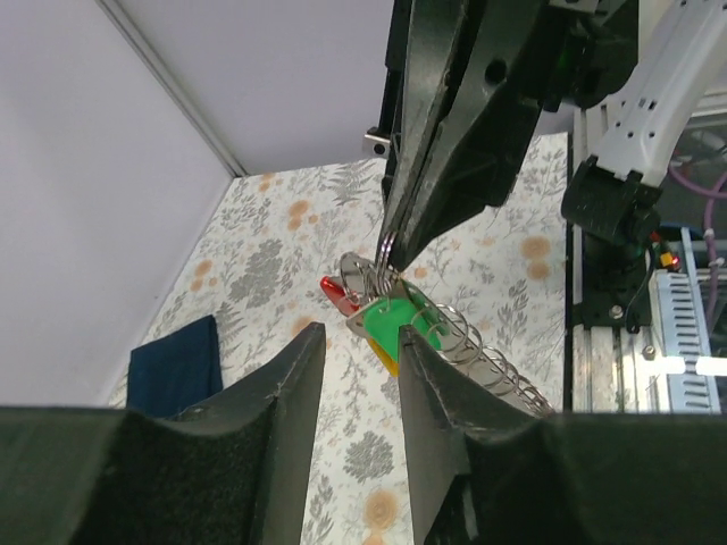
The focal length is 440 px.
**Question:** Need depth of pixel <186, 117> from the camera.
**Answer:** 92.9 cm

**Question:** Checking: how far is pixel <267, 463> from my camera right now?
**Answer:** 6.8 cm

**Question:** Of pixel <626, 245> and pixel <362, 196>, which has the smaller depth?
**Answer:** Pixel <626, 245>

**Question:** What's the depth to pixel <76, 226>?
**Answer:** 72.4 cm

**Question:** If I'm looking through this camera, how far away is pixel <235, 170>?
**Answer:** 103.9 cm

**Question:** What is the depth value of pixel <526, 334>?
**Answer:** 53.7 cm

**Question:** What's the straight distance from pixel <235, 170> over to pixel <267, 463>?
**Answer:** 105.3 cm

**Question:** Distance from pixel <526, 334> to pixel <186, 117>?
**Answer:** 80.7 cm

